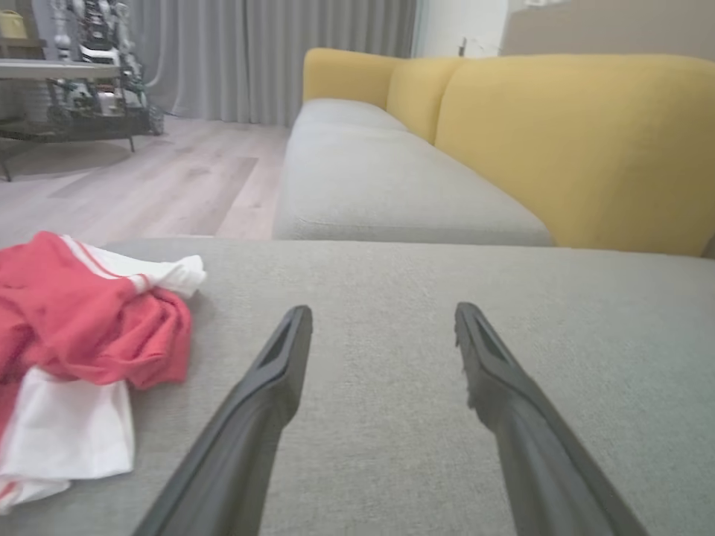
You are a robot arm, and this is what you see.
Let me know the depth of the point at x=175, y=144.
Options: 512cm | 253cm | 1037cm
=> 253cm
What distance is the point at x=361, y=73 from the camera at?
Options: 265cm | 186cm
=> 265cm
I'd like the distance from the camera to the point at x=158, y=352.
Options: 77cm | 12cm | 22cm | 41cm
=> 22cm
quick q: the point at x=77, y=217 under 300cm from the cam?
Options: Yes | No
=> Yes
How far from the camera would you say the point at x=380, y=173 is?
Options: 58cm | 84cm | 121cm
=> 84cm
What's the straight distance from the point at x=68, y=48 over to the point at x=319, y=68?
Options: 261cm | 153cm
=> 153cm
